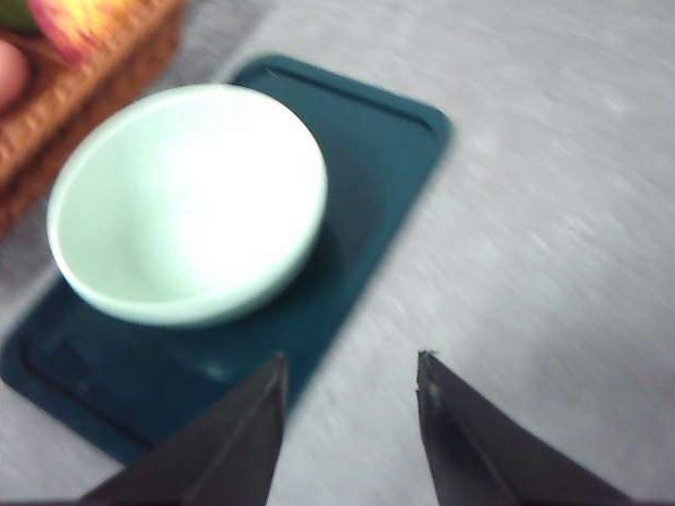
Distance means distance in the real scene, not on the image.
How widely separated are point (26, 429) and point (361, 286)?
190 mm

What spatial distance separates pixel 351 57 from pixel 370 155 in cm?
9.3

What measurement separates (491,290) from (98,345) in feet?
0.712

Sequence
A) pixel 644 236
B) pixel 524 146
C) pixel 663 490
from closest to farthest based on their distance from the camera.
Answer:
1. pixel 663 490
2. pixel 644 236
3. pixel 524 146

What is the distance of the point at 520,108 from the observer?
0.319 meters

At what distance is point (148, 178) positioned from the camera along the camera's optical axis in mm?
277

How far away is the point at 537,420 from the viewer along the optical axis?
23.5 cm

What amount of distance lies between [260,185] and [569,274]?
0.179m

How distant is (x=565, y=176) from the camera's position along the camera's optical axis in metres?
0.293

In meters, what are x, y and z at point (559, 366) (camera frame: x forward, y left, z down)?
(0.245, -0.112, 0.057)

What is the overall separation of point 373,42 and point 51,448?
1.062 ft

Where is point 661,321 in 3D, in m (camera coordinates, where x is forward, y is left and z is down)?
(0.249, -0.166, 0.035)

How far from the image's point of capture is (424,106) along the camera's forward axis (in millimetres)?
316

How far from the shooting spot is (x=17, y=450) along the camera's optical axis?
256 millimetres

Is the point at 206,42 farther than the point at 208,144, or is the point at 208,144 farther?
the point at 206,42

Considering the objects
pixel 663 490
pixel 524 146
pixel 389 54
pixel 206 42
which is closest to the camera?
pixel 663 490

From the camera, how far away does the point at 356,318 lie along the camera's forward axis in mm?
268

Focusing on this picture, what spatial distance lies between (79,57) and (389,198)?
21.6 cm

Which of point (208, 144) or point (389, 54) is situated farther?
point (389, 54)

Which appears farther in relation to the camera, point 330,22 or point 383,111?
point 330,22

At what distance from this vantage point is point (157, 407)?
0.254 m

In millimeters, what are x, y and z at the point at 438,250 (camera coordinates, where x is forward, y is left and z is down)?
(281, -58, -2)

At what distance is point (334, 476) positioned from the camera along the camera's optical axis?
235 mm
